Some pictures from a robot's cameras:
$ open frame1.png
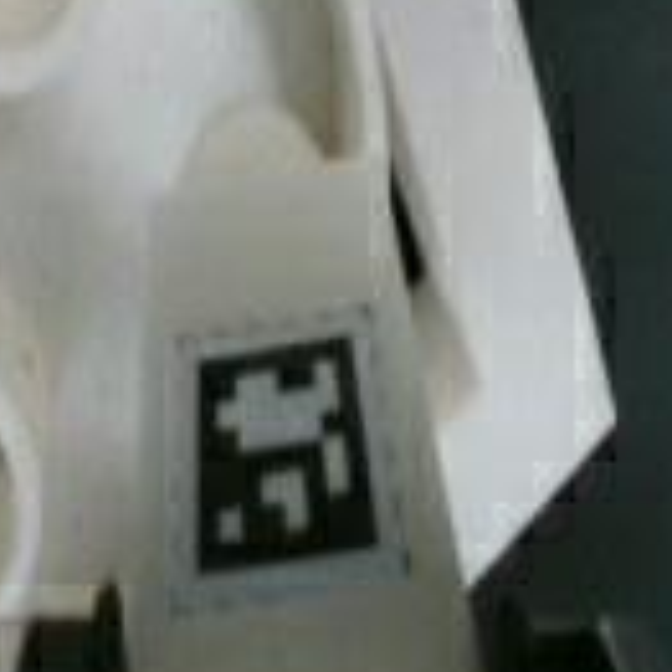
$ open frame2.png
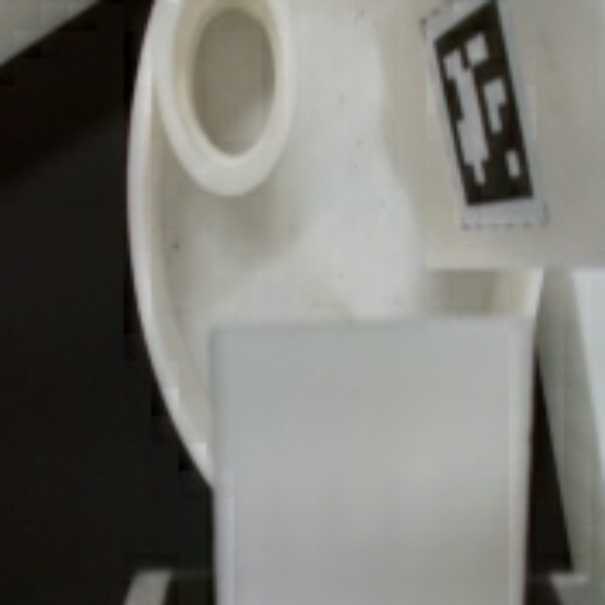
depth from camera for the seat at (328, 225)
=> 15.4 centimeters
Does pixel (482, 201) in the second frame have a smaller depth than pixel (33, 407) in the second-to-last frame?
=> Yes
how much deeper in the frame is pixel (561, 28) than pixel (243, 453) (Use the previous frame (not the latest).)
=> 8.4 centimeters
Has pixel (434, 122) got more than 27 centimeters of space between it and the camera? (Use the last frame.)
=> No
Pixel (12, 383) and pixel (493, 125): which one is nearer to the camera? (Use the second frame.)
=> Pixel (493, 125)
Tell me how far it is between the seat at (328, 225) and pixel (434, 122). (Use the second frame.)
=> 4.5 centimeters
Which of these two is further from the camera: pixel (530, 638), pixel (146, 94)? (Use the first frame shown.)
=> Pixel (146, 94)
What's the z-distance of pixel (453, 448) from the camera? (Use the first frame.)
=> 15.1 centimeters
